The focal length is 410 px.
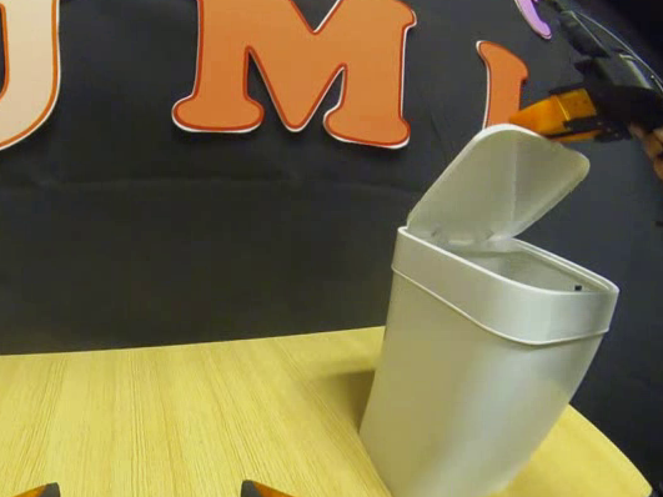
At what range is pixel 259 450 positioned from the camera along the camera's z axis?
401 mm

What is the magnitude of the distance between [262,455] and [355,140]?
0.49m

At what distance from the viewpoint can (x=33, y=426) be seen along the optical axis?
1.086ft

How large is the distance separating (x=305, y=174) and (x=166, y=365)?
37.5 cm

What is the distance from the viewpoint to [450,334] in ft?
1.08

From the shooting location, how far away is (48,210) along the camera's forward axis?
0.40 meters

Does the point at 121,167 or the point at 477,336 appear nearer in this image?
the point at 477,336

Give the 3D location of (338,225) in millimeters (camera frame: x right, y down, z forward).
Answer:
(13, -39, 614)

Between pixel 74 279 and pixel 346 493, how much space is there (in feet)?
1.51

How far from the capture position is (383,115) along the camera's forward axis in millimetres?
589

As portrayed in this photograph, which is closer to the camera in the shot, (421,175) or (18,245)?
(18,245)

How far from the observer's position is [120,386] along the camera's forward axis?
451 mm

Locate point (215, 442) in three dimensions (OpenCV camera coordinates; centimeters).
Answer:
(-11.9, 25.3, 39.6)

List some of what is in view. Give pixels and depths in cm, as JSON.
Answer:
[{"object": "table", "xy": [151, 422], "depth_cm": 40.2}]

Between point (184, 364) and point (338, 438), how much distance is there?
26.4 cm

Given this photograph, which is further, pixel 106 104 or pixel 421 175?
pixel 421 175

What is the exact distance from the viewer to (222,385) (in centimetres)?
50.8

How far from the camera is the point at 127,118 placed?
16.35 inches
